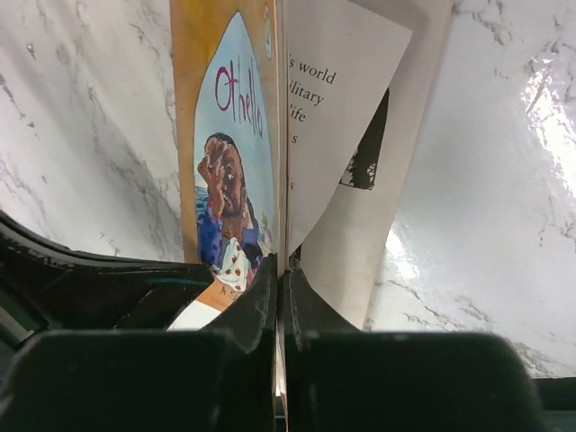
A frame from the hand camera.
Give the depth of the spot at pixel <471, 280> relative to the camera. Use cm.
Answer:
Approximately 16.3 cm.
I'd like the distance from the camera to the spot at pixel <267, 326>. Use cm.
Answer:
Its depth is about 7.9 cm.
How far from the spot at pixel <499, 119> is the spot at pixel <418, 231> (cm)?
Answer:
Close to 5.8 cm.
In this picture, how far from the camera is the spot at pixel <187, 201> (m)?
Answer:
0.223 m, roughly.
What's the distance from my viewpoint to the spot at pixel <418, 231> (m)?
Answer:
Roughly 0.165 m.
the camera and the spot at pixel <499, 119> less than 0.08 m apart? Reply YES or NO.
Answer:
NO
